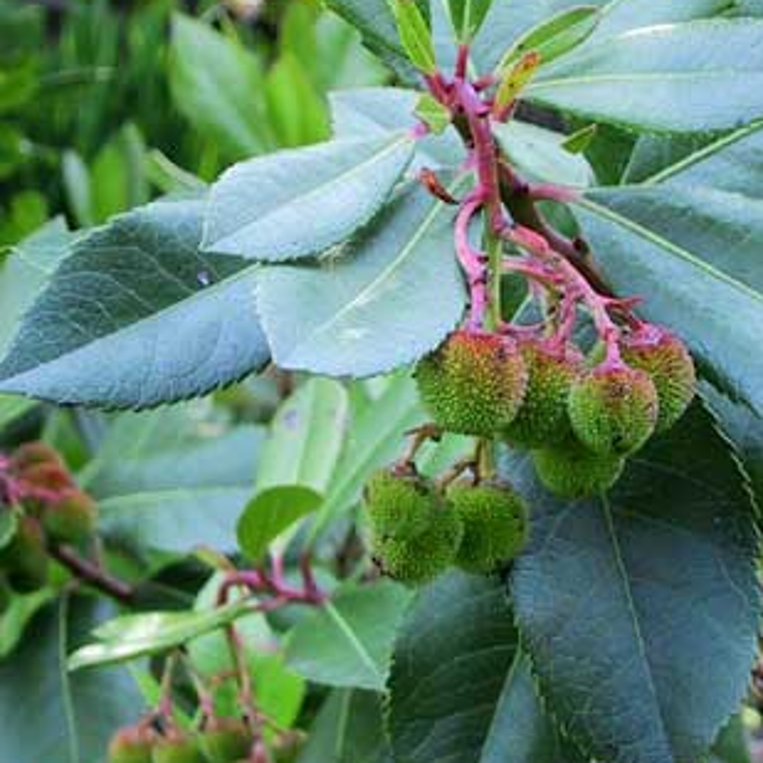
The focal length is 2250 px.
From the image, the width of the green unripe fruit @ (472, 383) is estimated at 1.4 cm.
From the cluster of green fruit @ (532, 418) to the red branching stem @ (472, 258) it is 2.3 cm.
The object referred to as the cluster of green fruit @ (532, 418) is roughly 4.8 cm long.
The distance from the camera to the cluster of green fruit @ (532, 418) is 29.7 cm.
